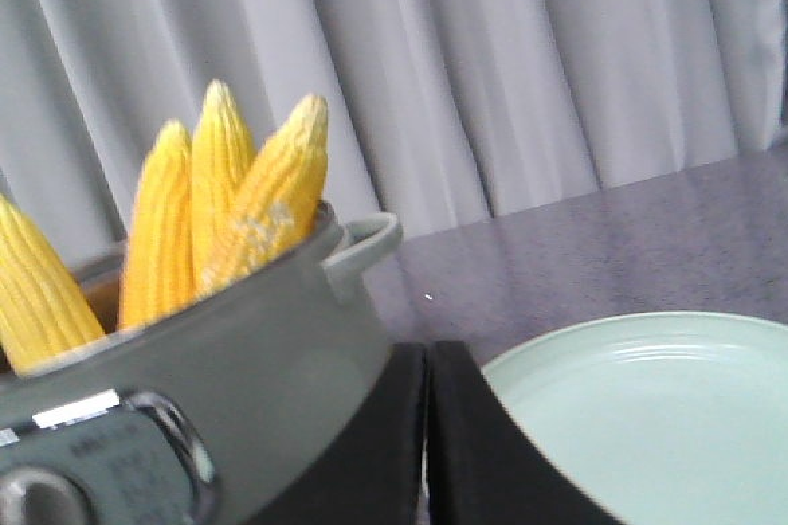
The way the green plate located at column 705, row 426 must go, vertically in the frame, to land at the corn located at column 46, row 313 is up.
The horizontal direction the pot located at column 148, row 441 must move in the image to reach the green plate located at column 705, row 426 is right.
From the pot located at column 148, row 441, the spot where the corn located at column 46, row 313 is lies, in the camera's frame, 10.5 cm left, 3.6 cm up and 11.3 cm forward.
